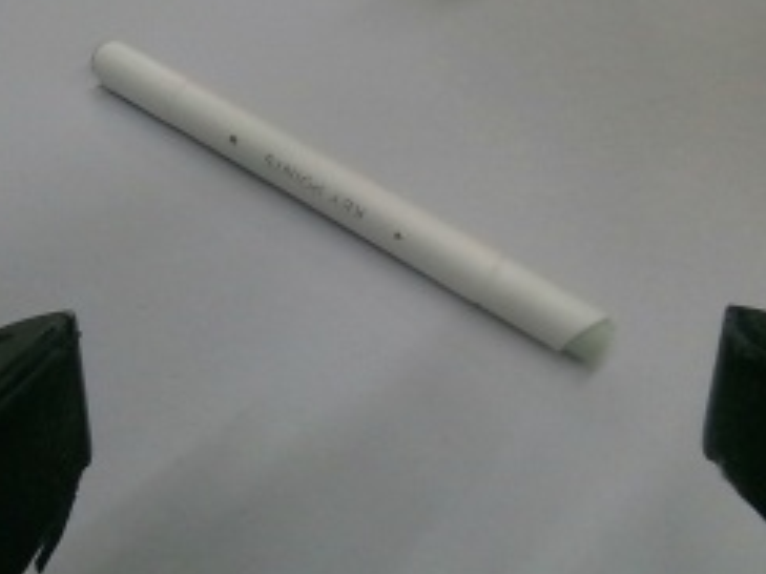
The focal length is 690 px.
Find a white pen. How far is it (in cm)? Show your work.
Location: (351, 203)
Endpoints: (95, 49), (607, 348)
Size in pixels = √((607 − 95)² + (348 − 49)²) = 593 px
True size ≈ 14.6 cm
Distance = focal length × true size / size in pixels = 690 × 14.6 / 593 = 17.0 cm
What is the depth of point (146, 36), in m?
0.201
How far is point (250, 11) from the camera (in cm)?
21.4
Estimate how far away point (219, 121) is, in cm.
16.9
